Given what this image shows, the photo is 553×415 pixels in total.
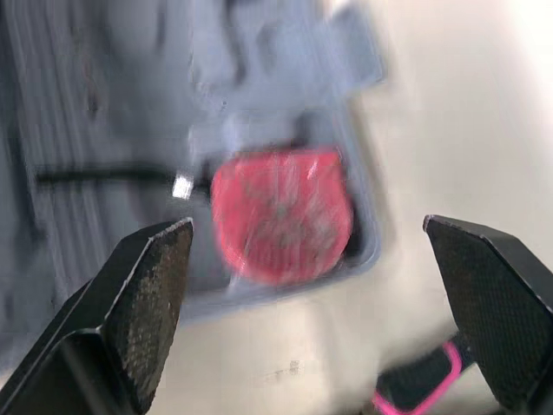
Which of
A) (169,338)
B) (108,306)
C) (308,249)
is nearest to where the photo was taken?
(108,306)

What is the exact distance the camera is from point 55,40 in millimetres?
156

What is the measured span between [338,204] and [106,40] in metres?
0.138

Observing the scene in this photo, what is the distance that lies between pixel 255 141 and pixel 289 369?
0.357 feet

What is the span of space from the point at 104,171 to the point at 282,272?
0.091m

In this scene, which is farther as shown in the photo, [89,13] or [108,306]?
[89,13]

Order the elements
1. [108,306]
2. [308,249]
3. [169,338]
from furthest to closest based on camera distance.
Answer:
[308,249] > [169,338] > [108,306]

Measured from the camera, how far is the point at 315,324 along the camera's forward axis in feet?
0.533

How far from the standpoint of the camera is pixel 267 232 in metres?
0.144

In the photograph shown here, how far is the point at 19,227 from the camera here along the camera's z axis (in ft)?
0.488

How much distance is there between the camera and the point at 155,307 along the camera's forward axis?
7.1 centimetres

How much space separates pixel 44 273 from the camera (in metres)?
0.147

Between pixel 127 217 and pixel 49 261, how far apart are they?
3.8cm

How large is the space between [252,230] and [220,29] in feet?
0.339

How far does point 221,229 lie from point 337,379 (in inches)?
3.59

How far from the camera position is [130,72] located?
0.165 m

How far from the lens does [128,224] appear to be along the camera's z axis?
0.494 ft

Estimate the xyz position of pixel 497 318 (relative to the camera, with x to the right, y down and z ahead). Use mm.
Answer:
(45, 23, 69)

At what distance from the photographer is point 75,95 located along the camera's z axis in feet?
0.508

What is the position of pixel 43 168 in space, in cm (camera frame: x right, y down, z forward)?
(-10.3, -1.7, 15.0)

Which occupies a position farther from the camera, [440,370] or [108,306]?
[440,370]

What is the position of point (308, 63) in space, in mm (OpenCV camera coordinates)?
(16, -70, 166)

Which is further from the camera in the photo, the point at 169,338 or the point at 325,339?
the point at 325,339
